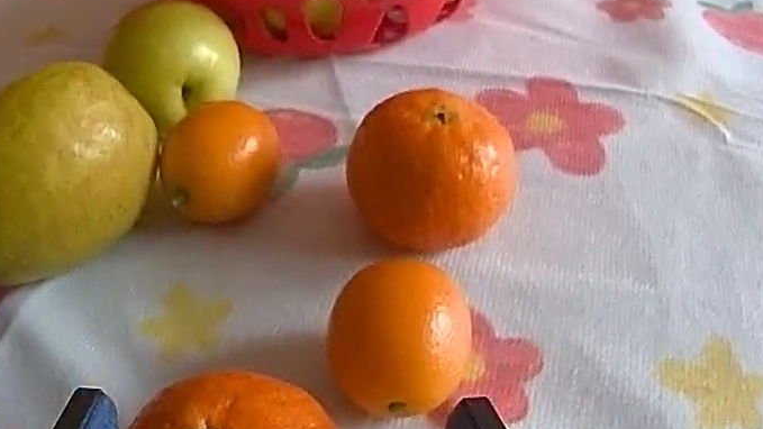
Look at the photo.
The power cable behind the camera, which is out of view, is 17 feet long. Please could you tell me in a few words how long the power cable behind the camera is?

17 feet long

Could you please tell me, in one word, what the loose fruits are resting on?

Cloth

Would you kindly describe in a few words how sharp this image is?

Slightly soft, but clear enough

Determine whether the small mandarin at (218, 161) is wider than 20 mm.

yes

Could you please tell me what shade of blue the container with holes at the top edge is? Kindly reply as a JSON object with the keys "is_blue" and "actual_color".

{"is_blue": false, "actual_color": "red"}

